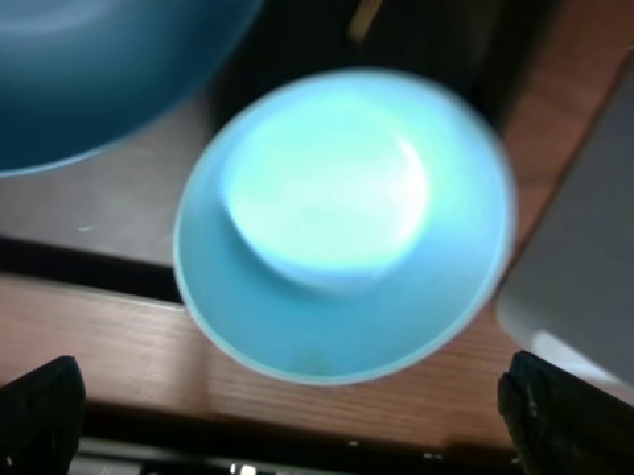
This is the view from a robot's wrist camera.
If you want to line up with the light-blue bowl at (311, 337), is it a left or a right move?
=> Right, that's it.
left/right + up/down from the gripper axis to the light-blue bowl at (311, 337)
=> It's 1.1 centimetres right and 4.6 centimetres down in the gripper's frame.
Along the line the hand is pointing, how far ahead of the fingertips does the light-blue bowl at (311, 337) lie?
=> Still 7.9 centimetres.
